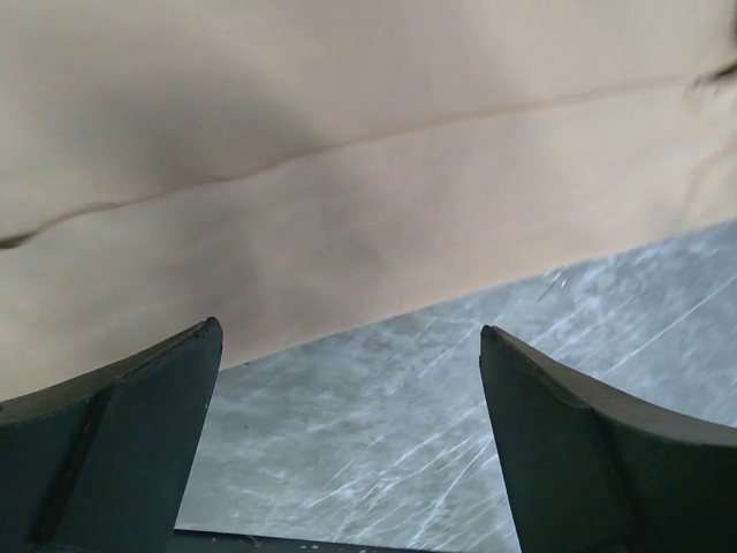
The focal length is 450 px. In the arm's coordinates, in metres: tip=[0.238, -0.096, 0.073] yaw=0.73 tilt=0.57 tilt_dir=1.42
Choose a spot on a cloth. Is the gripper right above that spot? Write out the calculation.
Cloth: pixel (346, 173)
Spot straight below the gripper: (288, 250)
Error right in the picture: about 0.028 m
Error up in the picture: about 0.033 m
Picture right, in the arm's axes = (cos(yaw), sin(yaw)) = (cos(0.73), sin(0.73)) = (0.745, 0.667)
Picture up, in the arm's axes = (-sin(yaw), cos(yaw)) = (-0.667, 0.745)
Move = error right * picture right + error up * picture up = 0.028 * (0.745, 0.667) + 0.033 * (-0.667, 0.745) = (-0.001, 0.043) m
Target = tip + move = (0.238, -0.096) + (-0.001, 0.043) = (0.237, -0.053) m
Distance to move = sqrt((-0.001)^2 + 0.043^2) = 0.043 m
Lined up (within 0.02 m)? 0.043 >= 0.02, so no
